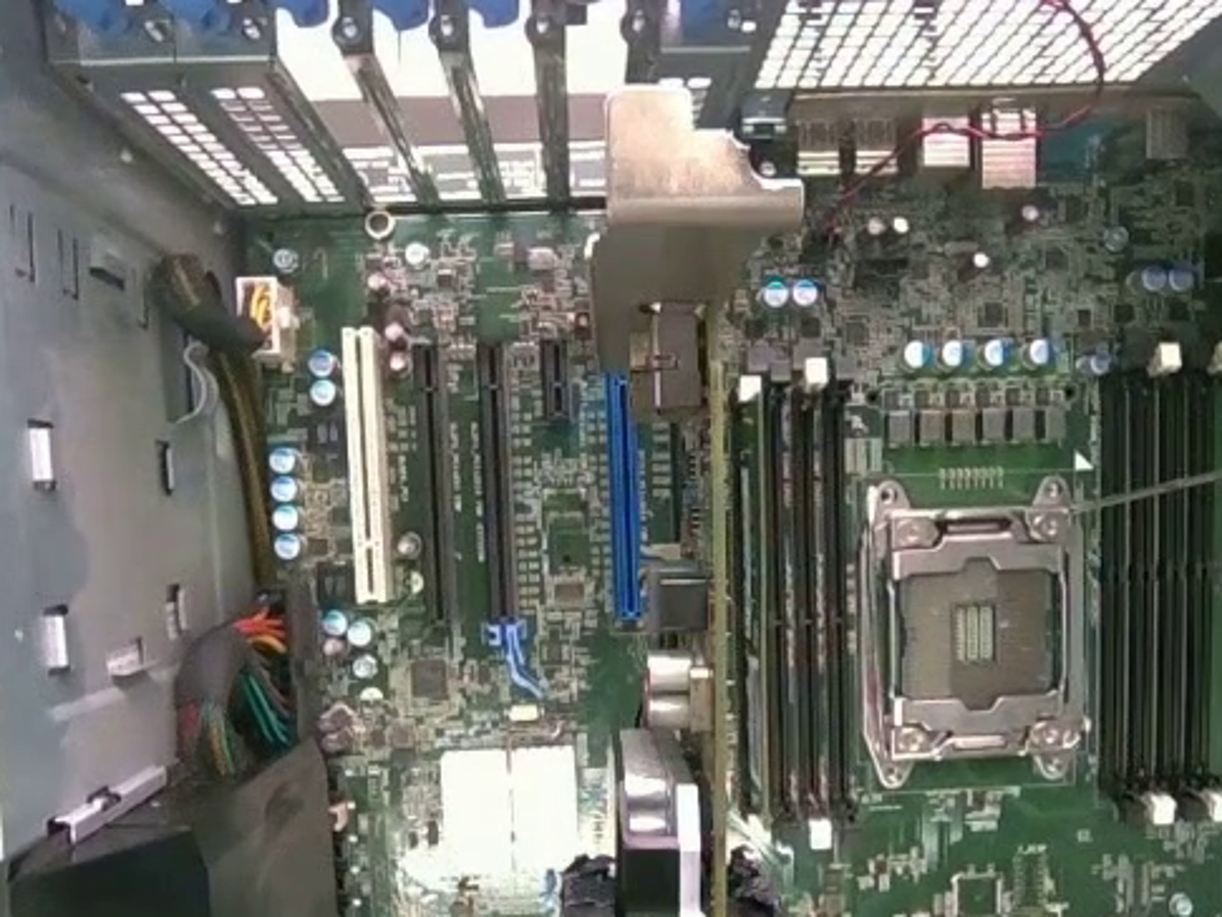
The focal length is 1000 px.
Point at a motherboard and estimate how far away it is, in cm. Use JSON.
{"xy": [976, 376], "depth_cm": 32.7}
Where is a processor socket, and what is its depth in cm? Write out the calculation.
Position in the image: (976, 588)
Edges: (968, 507), (976, 756)
Size in pixels = sqrt((976 - 968)^2 + (756 - 507)^2) = 249 px
True size ≈ 8.4 cm
Distance from the camera = focal length * true size / size in pixels = 1000 * 8.4 / 249 = 33.7 cm
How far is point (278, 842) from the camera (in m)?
0.26
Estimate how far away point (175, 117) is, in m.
0.23
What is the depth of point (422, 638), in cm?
32.8
